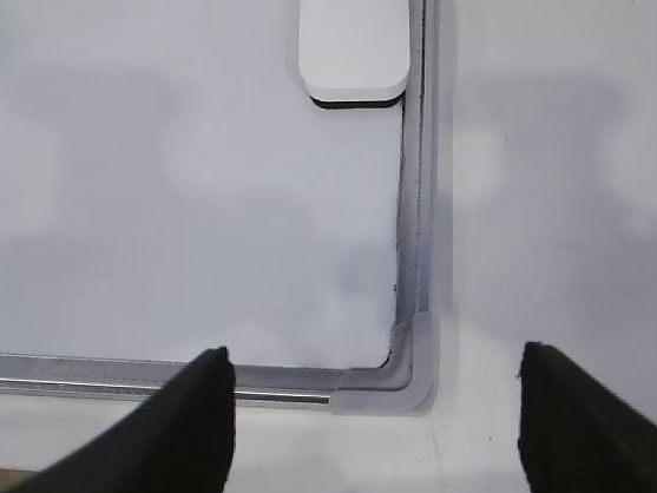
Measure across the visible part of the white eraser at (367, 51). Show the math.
Physical size ≈ 6.3 cm
Edge pixels: (299, 51), (409, 51)
Apparent size = 409 - 299 = 110 px
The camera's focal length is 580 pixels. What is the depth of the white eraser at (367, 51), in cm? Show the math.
Depth = focal length · physical size / apparent size = 580 · 6.3 / 110 = 33.2 cm
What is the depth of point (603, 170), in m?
0.334
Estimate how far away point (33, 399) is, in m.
0.286
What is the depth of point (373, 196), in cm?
31.9
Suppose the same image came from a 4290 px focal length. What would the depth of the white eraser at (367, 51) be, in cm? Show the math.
Depth = focal length · physical size / apparent size = 4290 · 6.3 / 110 = 245.7 cm
